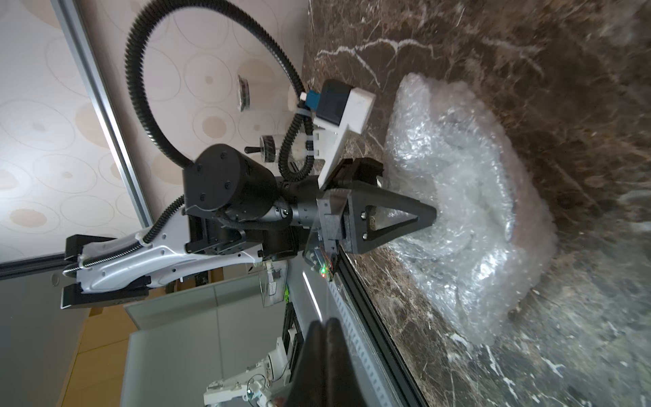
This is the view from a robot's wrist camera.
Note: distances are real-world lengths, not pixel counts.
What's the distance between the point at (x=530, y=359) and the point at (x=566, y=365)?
1.0 inches
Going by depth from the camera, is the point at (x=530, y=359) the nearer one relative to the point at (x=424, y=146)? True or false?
False
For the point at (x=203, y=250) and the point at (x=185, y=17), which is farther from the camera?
The point at (x=185, y=17)
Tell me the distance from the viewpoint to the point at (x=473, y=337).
6.7 inches
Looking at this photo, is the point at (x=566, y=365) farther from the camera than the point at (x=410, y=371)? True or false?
False
